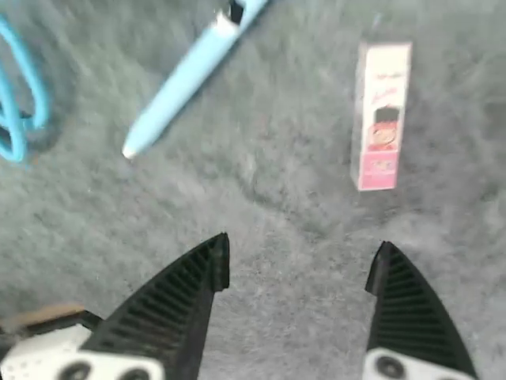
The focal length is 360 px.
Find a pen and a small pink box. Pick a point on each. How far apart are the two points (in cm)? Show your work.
Pen: at (190, 76), depth ≈ 14.4 cm
Small pink box: at (382, 115), depth ≈ 14.2 cm
Gap in the image plane ≈ 7.8 cm
Depth gap = 14.4 − 14.2 = 0.2 cm
Distance = √(gap in the image plane² + depth gap²) = √(7.8² + 0.2²) = 7.8 cm
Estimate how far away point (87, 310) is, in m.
0.210
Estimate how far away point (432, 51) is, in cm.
14.5
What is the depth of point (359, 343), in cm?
21.6
